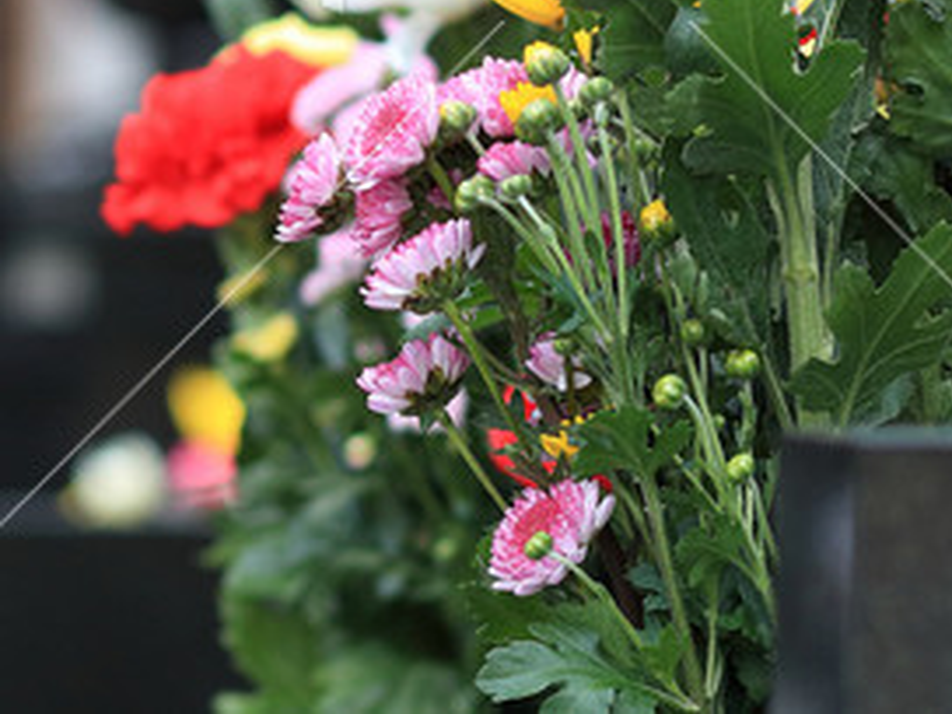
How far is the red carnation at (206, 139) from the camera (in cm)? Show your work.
Edge pixels: (114, 142), (303, 142)
Physical size ≈ 5.4 cm
Size in the image = 303 - 114 = 189 px
Focal length ≈ 9220 px
Depth = focal length · physical size / size in the image = 9220 · 5.4 / 189 = 263.4 cm
